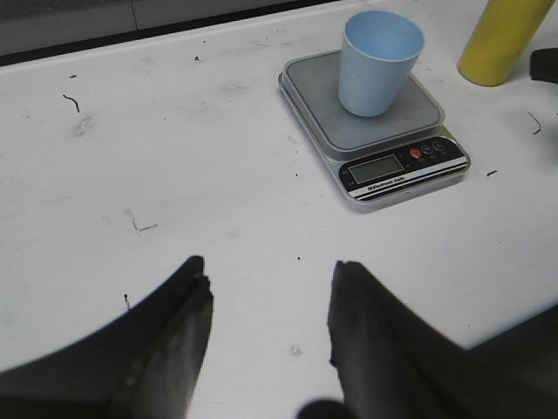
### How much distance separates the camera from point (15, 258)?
373mm.

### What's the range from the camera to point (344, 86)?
431mm.

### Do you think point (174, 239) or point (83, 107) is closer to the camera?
Point (174, 239).

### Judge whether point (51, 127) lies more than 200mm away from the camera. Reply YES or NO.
YES.

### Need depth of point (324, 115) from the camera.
448mm.

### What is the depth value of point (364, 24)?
421mm.

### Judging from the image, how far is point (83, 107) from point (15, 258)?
186mm.

